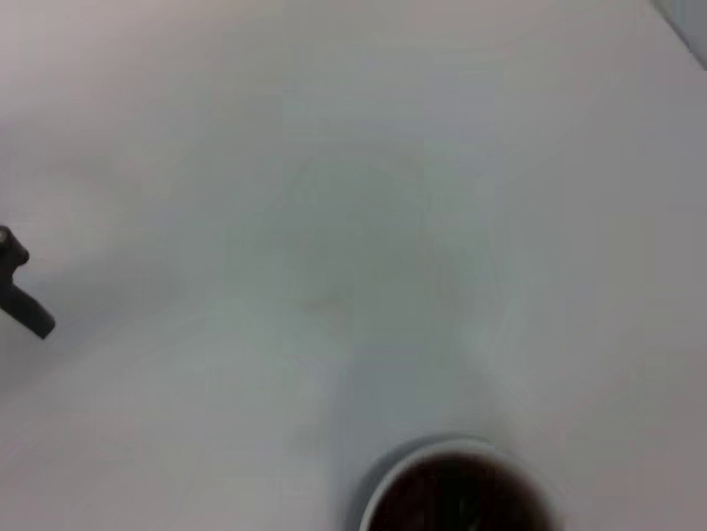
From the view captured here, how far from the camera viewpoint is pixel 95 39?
0.412 m

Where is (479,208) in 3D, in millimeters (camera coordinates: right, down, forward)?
(67, -33, 376)

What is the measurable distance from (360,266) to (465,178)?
8.0 centimetres

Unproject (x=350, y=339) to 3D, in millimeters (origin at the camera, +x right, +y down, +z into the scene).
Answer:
(-5, 38, 352)

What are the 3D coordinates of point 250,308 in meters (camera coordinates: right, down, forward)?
(-0.059, 0.022, 0.358)

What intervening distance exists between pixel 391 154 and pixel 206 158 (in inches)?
4.22

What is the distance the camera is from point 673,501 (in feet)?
1.069

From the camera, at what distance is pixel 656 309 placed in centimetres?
35.8

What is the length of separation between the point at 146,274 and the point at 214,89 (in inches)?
4.73

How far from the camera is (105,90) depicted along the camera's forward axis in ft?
1.315

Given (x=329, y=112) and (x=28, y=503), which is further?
(x=329, y=112)

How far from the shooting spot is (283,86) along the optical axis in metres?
0.402

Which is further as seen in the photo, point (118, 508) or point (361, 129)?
point (361, 129)

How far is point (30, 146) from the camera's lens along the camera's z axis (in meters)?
0.389

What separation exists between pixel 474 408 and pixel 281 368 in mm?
101

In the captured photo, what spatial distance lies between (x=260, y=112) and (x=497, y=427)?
22.2cm

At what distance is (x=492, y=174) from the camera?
38.3 cm

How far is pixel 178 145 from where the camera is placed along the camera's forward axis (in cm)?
38.9

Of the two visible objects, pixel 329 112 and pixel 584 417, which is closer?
pixel 584 417

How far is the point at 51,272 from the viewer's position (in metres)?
0.364

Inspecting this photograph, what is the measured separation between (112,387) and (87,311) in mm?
44
